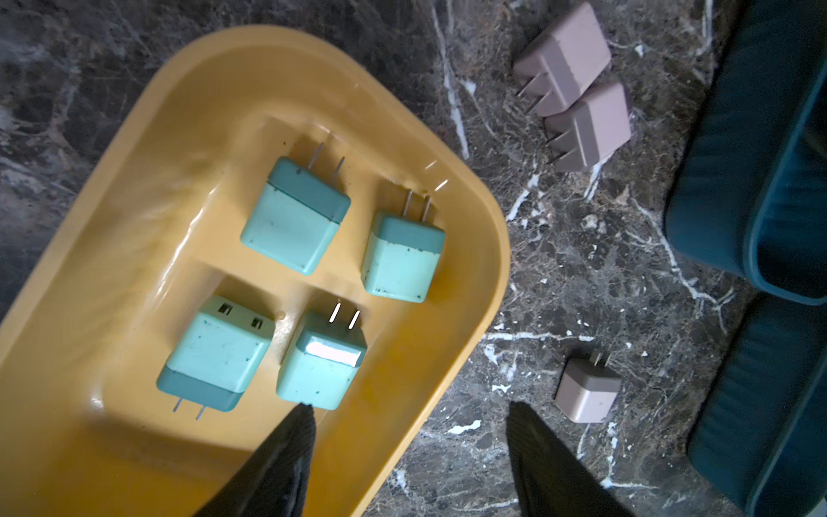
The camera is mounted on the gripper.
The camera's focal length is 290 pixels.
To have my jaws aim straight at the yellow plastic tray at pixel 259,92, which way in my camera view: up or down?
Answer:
up
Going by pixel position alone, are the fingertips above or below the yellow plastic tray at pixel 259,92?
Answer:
below
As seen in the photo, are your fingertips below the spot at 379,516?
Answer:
no
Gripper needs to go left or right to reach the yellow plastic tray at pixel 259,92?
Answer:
left
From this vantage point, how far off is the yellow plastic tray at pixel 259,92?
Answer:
approximately 0.134 m
